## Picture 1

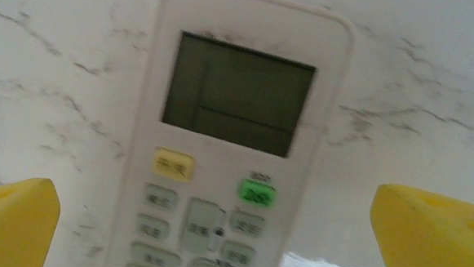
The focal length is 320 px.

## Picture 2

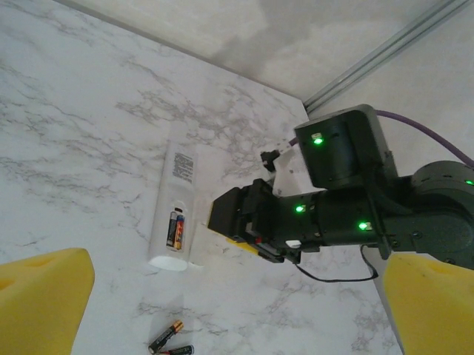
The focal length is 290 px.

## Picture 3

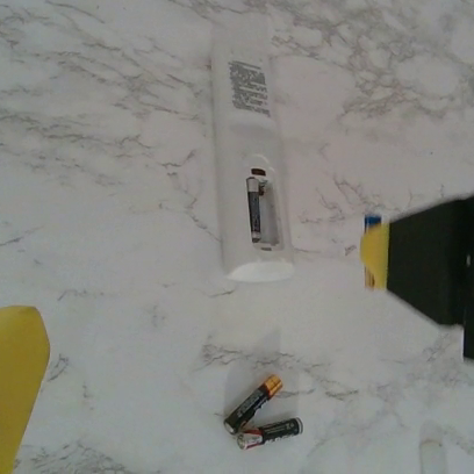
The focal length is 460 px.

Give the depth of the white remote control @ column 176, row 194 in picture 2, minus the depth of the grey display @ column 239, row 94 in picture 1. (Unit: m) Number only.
0.300
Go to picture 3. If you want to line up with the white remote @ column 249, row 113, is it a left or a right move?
left
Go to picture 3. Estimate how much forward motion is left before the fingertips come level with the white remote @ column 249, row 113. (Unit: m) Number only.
0.251
